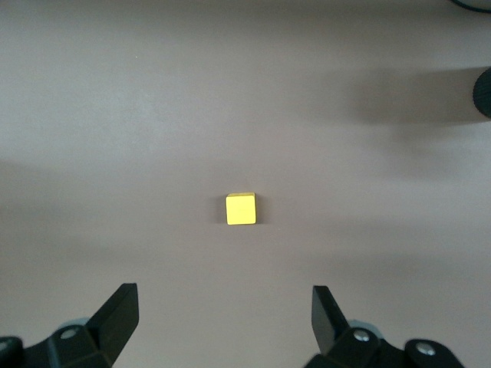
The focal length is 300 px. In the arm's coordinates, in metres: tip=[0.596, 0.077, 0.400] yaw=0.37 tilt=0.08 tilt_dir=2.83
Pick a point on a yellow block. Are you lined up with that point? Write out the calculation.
Yellow block: at (239, 208)
Going straight down, the gripper lands at: (252, 206)
Gap right in the picture ≈ -0.022 m
Gap up in the picture ≈ -0.004 m
Picture right, in the arm's axes = (cos(yaw), sin(yaw)) = (cos(0.37), sin(0.37)) = (0.932, 0.362)
Picture up, in the arm's axes = (-sin(yaw), cos(yaw)) = (-0.362, 0.932)
Move = gap right × picture right + gap up × picture up = -0.022 × (0.932, 0.362) + (-0.004) × (-0.362, 0.932) = (-0.019, -0.012) m
Goal = tip + move = (0.596, 0.077) + (-0.019, -0.012) = (0.577, 0.065) m
Length of the move = √((-0.019)² + (-0.012)²) = 0.022 m
Lined up (within 0.02 m)? 0.022 ≥ 0.02, so no
